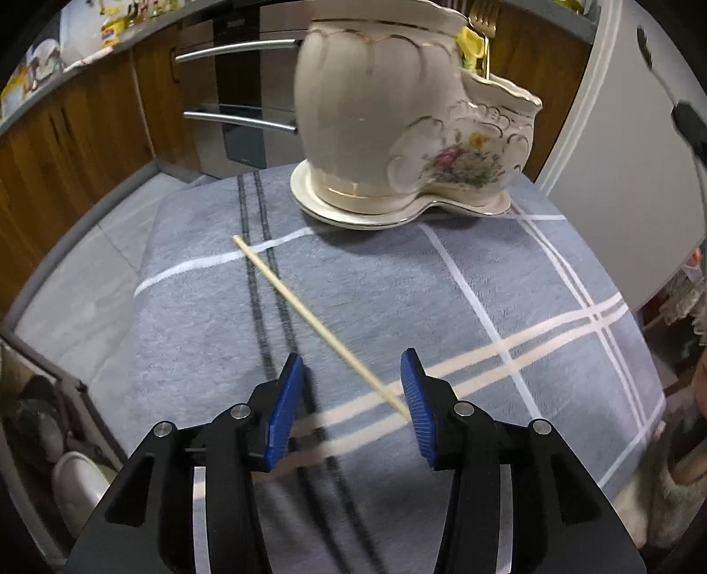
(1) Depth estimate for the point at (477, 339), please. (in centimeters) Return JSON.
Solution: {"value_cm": 14.9}
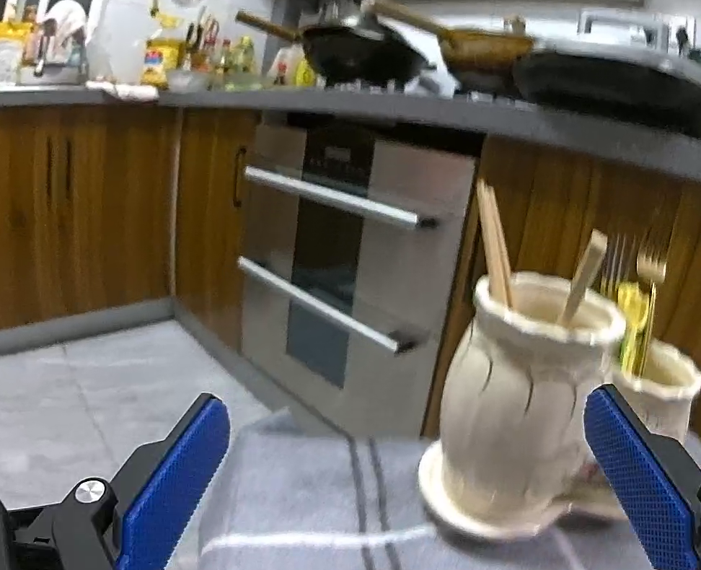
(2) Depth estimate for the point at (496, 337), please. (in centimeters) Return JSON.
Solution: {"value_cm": 20.7}
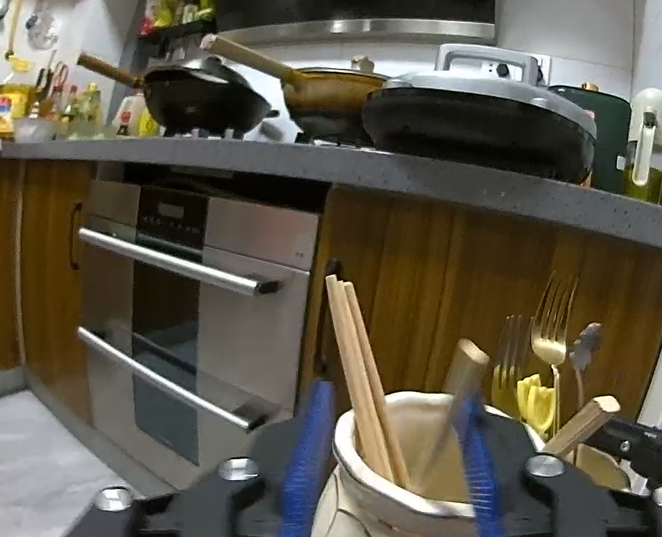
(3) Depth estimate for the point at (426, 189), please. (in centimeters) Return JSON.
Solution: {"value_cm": 45.4}
